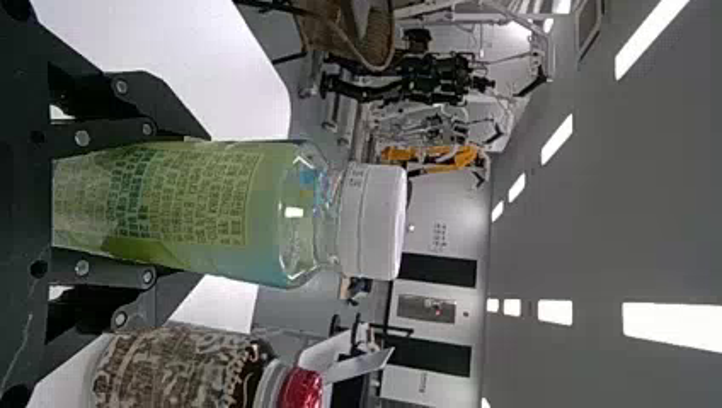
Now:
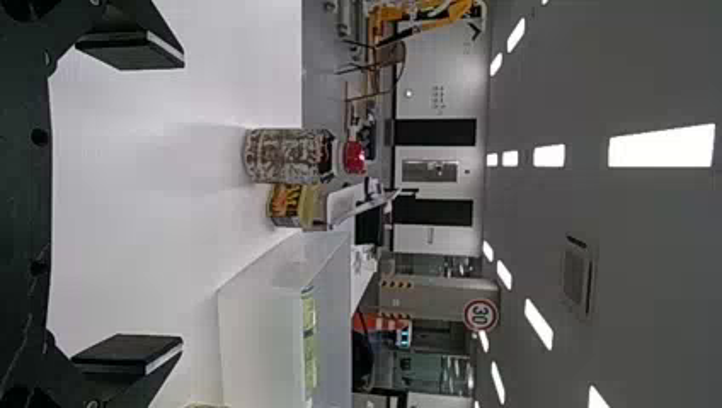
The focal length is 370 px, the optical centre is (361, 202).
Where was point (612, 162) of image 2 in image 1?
[626, 330]
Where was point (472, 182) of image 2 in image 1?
[471, 326]
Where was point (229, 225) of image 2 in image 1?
out of view
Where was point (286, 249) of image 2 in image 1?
out of view
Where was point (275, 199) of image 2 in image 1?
out of view
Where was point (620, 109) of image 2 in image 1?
[630, 274]
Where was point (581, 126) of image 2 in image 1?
[588, 285]
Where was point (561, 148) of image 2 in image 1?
[568, 305]
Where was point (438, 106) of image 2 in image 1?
[439, 243]
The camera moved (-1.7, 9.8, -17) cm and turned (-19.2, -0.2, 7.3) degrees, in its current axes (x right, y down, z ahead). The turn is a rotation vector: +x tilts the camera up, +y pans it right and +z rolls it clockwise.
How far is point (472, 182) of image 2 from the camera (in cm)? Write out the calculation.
Same point in image 1: (471, 326)
Lens distortion: small
Corrected for the turn = (471, 326) rotated by (19.2, 0.2, -7.3) degrees = (474, 184)
Shift in x = 474 − 472 = 2 px, too small to triangulate
Depth by eye ≈ 765.8 cm
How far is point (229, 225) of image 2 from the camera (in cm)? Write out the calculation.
Same point in image 1: out of view, so can't triangulate
Depth by eye ≈ 38.8 cm
